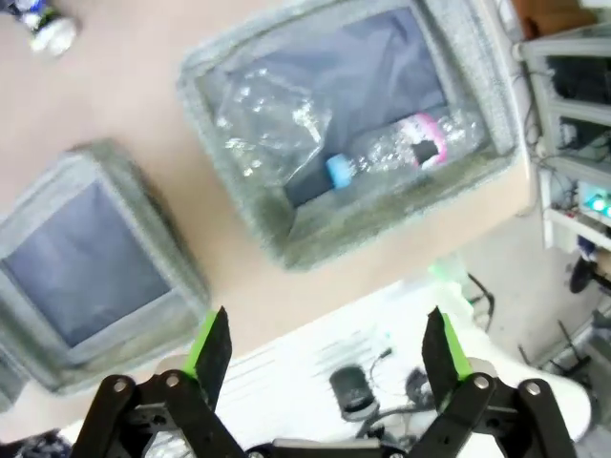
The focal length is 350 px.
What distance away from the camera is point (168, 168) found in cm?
33.5

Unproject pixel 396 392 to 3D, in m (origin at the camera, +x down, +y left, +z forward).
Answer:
(0.376, -0.206, 0.748)

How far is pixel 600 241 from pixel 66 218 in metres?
1.806

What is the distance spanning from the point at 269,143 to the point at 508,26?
152.8 cm

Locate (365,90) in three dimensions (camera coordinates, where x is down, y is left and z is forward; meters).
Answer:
(-0.150, -0.058, 0.337)

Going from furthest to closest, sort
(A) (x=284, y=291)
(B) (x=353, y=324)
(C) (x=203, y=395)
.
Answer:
(B) (x=353, y=324) → (A) (x=284, y=291) → (C) (x=203, y=395)

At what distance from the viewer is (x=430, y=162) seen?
0.325m

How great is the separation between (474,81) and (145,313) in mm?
456

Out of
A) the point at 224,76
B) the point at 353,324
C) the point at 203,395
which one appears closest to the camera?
the point at 203,395

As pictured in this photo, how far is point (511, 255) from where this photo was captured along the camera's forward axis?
1597mm

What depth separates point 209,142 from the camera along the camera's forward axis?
0.269m

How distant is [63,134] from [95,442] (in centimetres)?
34.4

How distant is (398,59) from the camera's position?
32.9 centimetres

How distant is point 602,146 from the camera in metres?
1.157

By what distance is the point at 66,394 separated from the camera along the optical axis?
0.338 metres

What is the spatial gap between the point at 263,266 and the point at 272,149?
5.45 inches

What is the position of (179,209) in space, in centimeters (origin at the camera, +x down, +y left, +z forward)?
(-2.7, 13.9, 35.5)

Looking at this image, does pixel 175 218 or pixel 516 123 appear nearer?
pixel 516 123

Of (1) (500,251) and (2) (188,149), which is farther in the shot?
(1) (500,251)

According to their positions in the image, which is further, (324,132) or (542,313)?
(542,313)

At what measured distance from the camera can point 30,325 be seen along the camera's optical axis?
1.148 feet

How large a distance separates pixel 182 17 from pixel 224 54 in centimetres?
7.6

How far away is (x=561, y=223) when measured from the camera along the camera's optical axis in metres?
1.455
